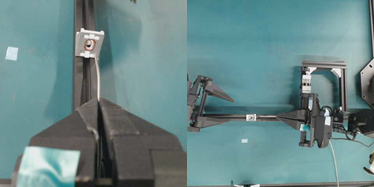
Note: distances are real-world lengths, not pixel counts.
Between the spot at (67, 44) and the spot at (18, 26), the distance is 6 centimeters.
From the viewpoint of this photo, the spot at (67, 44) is 28 centimeters away.
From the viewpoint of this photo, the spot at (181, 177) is 8 centimeters away.
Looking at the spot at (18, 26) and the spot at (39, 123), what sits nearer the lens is the spot at (39, 123).
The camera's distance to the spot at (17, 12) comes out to 29 centimeters.
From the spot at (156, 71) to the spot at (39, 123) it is 14 centimeters.
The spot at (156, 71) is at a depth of 29 centimeters.
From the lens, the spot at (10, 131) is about 21 centimeters away.
